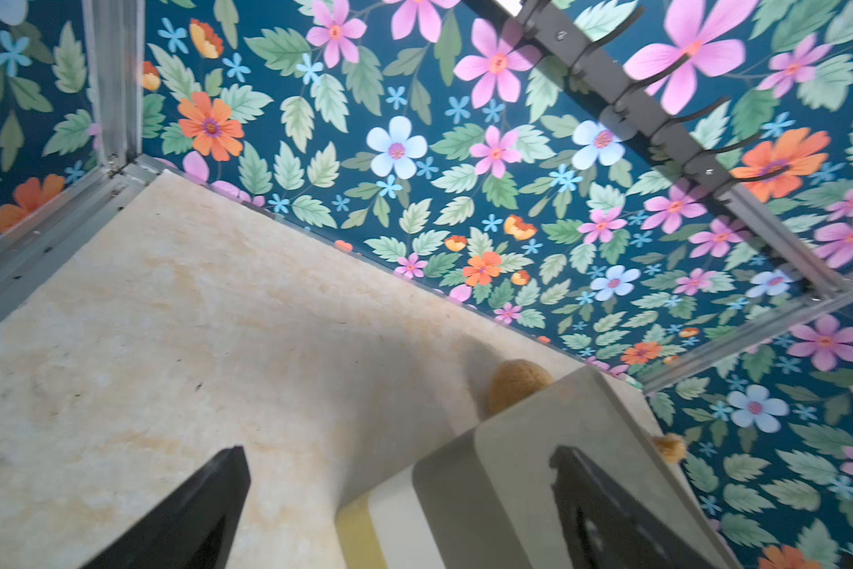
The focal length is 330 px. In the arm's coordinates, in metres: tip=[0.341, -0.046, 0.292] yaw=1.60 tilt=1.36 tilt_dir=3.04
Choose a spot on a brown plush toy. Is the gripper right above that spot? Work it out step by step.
Brown plush toy: pixel (522, 377)
Where the gripper would land: below the image
Gap right in the image ≈ 0.296 m
Gap up in the image ≈ 0.222 m
Image right, in the arm's axes = (cos(yaw), sin(yaw)) = (cos(1.60), sin(1.60)) = (-0.029, 1.000)
Image up, in the arm's axes = (-sin(yaw), cos(yaw)) = (-1.000, -0.029)
Move = gap right × image right + gap up × image up = 0.296 × (-0.029, 1.000) + 0.222 × (-1.000, -0.029) = (-0.231, 0.290) m
Goal = tip + move = (0.341, -0.046) + (-0.231, 0.290) = (0.110, 0.244) m
Distance to move = √((-0.231)² + 0.290²) = 0.371 m
Lined up (within 0.02 m)? 0.371 ≥ 0.02, so no
